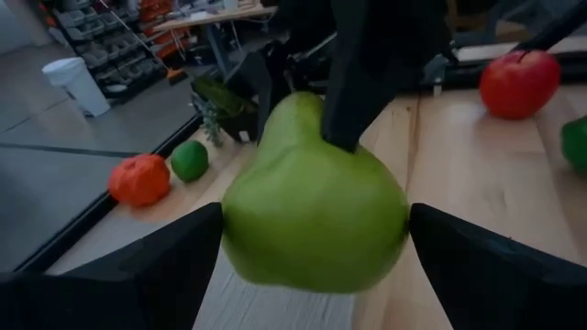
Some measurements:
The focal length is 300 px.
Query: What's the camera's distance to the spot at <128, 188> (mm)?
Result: Close to 381 millimetres.
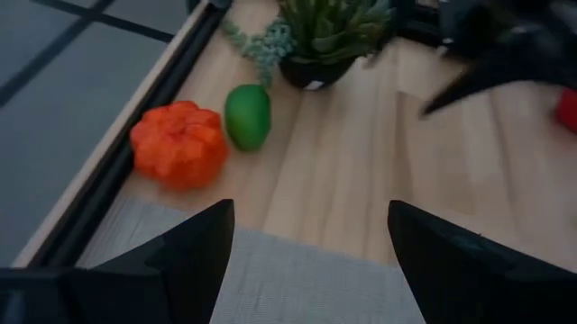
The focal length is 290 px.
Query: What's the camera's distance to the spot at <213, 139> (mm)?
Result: Close to 239 millimetres.
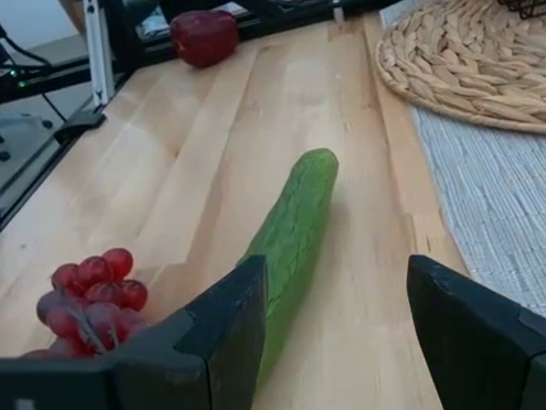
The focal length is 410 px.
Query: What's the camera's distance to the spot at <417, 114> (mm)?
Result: Close to 314 millimetres.
